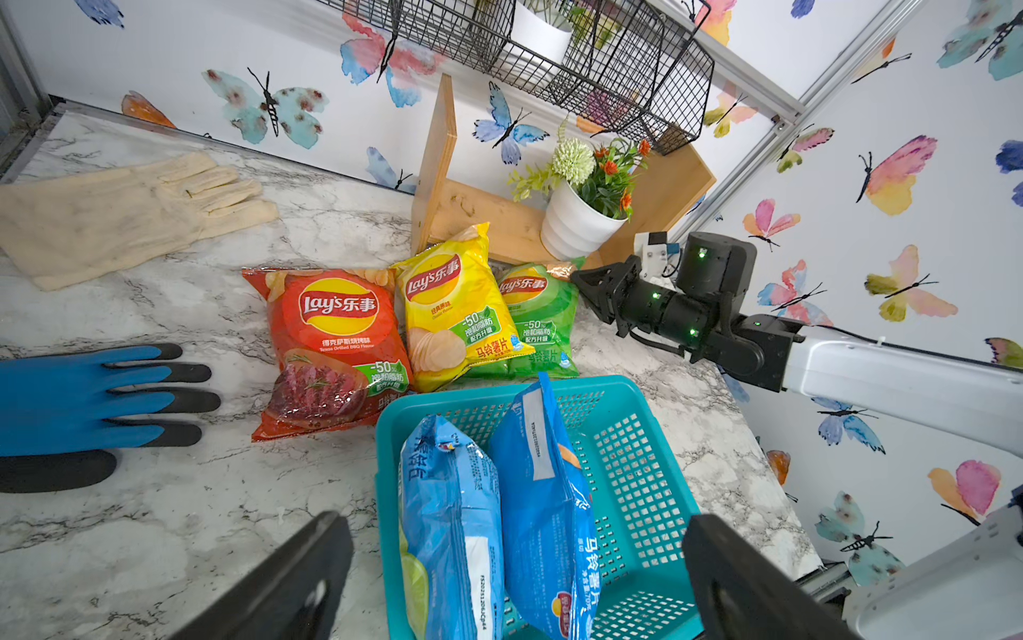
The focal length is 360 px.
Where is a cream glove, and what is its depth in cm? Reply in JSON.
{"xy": [94, 236], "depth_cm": 38.5}
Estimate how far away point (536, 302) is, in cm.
48.8
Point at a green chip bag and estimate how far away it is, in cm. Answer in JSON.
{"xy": [537, 292], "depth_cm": 50.0}
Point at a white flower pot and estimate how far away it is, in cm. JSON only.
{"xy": [577, 228], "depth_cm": 55.9}
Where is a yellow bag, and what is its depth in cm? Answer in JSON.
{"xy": [463, 334], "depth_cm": 42.6}
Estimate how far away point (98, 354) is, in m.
0.33
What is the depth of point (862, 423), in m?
0.65
